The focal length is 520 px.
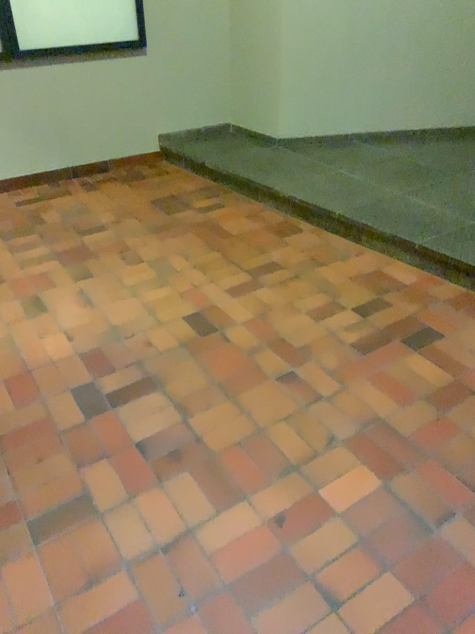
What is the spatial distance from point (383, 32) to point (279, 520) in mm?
3741

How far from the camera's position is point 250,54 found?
4195 millimetres

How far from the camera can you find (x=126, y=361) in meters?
2.23

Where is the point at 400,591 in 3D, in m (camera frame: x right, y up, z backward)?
(0.44, -0.76, -1.41)

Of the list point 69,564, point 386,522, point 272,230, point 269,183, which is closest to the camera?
point 69,564

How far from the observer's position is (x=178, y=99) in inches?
170

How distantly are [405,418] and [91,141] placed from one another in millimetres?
3251

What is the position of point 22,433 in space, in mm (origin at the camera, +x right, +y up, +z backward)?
(-775, -446, -1898)

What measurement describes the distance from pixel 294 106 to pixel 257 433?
9.98 feet

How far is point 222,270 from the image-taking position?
2.89 meters

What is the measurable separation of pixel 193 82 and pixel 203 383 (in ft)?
10.2

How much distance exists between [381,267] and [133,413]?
163 centimetres

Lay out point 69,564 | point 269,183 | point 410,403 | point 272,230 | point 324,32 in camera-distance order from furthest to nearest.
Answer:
point 324,32 > point 269,183 > point 272,230 > point 410,403 > point 69,564

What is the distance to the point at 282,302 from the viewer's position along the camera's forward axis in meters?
2.60

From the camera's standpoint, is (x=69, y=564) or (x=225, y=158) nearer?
(x=69, y=564)

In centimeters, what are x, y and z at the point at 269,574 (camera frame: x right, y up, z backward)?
(9, -73, -145)

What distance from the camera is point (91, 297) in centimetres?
267

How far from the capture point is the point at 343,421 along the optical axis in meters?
1.93

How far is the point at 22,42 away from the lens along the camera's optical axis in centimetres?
351

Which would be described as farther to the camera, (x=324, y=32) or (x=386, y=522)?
(x=324, y=32)

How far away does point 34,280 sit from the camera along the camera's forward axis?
9.29 ft

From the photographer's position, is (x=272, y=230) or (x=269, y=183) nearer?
(x=272, y=230)

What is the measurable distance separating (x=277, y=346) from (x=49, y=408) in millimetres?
966
